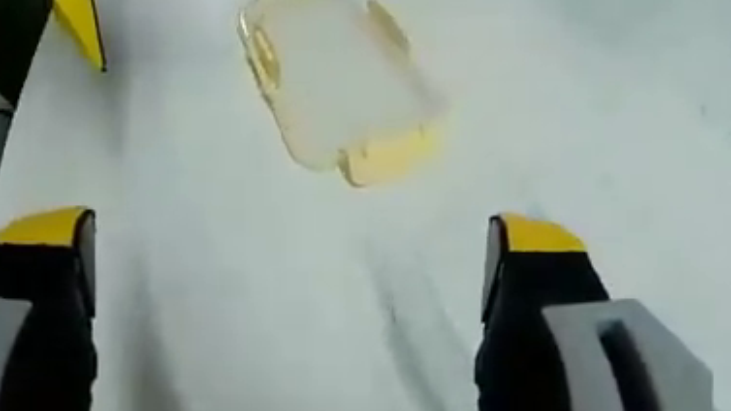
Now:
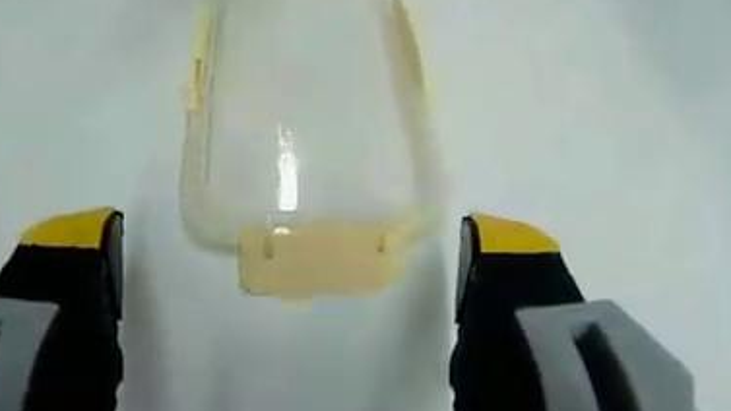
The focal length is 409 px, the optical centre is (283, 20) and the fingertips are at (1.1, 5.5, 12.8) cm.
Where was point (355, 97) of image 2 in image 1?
[365, 66]
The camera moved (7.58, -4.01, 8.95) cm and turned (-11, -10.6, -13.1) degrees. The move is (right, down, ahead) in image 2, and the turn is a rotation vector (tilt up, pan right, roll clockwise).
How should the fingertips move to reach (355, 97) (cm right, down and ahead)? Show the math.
Same point in image 1: (365, 66)
Lens distortion: small
Without the rotation = (365, 66) rotated by (11, 10.6, 13.1) degrees = (442, 15)
Disparity in x = 442 - 355 = 87 px
Pixels from centre = 442 - 283 = 159 px
Depth = (focal length × move right - pixels from centre × move ahead) / disparity = (409 × 7.58 - 159 × 8.95) / 87 = (3100.22 - 1423.05) / 87 = 1677.17 / 87 = 19.3 cm
Right of the camera = (x - centre x) × depth / focal length = (355 - 283) × 19.3 / 409 = 3.4 cm
Down from the camera = (y - centre y) × depth / focal length = (97 - 20) × 19.3 / 409 = 3.6 cm
From the fingertips = (right, down, depth) - fingertips = (3.4, 3.6, 19.3) - (1.1, 5.5, 12.8) = (2.3, -1.9, 6.5) cm
Between the fingers? no
